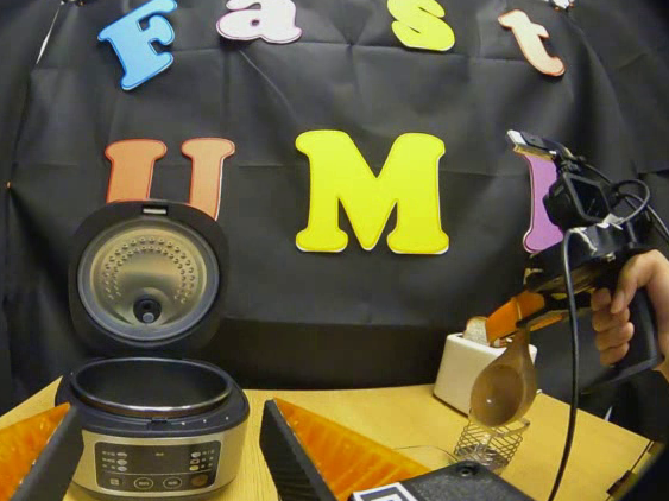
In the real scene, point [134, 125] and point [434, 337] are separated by 0.90 meters, point to point.
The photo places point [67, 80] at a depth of 0.73 meters.
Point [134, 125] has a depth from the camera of 0.76 meters.
